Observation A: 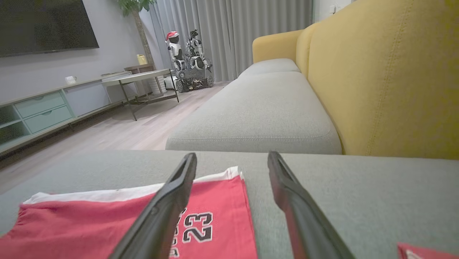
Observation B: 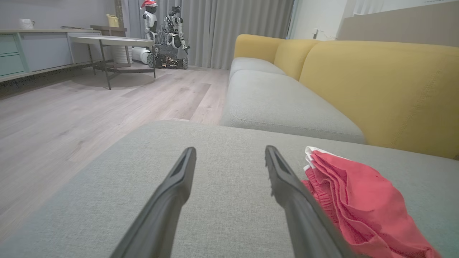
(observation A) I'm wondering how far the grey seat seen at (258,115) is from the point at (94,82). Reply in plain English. 2.388 m or so.
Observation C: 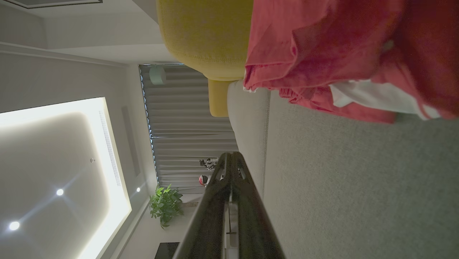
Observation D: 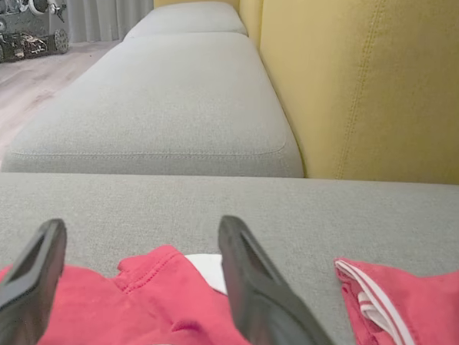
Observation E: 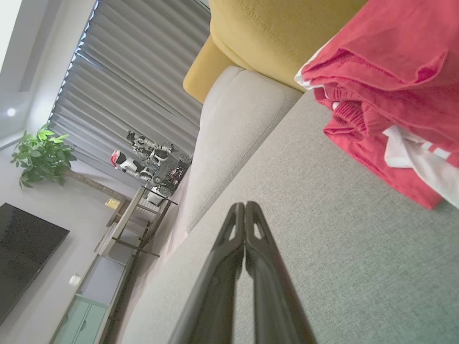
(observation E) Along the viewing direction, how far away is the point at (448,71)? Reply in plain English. Somewhere near 0.101 m.
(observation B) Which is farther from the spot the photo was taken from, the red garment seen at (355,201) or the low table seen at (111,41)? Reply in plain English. The low table is the farther one.
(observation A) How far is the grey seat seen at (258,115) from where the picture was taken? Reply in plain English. Its depth is about 0.582 m.
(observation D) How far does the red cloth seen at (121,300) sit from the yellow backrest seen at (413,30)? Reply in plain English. I'd say 0.474 m.
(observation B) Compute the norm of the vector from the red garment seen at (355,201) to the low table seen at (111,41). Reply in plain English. ~2.112 m
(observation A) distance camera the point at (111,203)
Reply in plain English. Roughly 0.222 m from the viewpoint.
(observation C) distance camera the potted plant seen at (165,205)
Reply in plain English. Its depth is about 3.483 m.
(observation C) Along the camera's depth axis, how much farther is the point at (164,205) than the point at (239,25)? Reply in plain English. Around 3.006 m deeper.
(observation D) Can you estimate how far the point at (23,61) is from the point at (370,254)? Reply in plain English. Around 3.305 m.
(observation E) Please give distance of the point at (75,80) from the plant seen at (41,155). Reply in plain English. Somewhere around 1.201 m.
